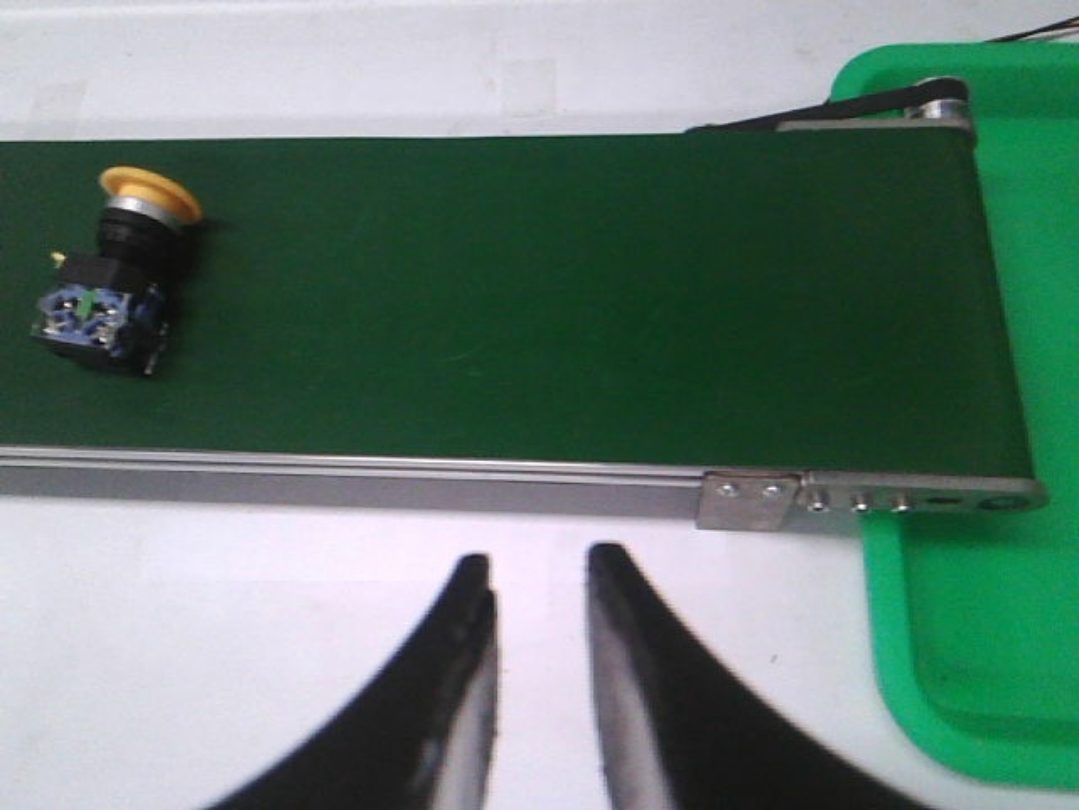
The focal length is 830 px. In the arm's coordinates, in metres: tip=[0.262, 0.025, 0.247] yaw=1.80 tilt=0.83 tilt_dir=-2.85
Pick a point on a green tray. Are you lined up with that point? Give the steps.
Green tray: at (971, 594)
Where the gripper would land, going straight down: (590, 721)
Error right in the picture: about 0.151 m
Error up in the picture: about 0.050 m
Picture right, in the arm's axes = (cos(yaw), sin(yaw)) = (cos(1.80), sin(1.80)) = (-0.227, 0.974)
Picture up, in the arm's axes = (-sin(yaw), cos(yaw)) = (-0.974, -0.227)
Move = error right * picture right + error up * picture up = 0.151 * (-0.227, 0.974) + 0.050 * (-0.974, -0.227) = (-0.083, 0.136) m
New position = tip + move = (0.262, 0.025) + (-0.083, 0.136) = (0.179, 0.161) m
Length of the move = sqrt((-0.083)^2 + 0.136^2) = 0.159 m
Lined up (within 0.02 m)? 0.159 >= 0.02, so no
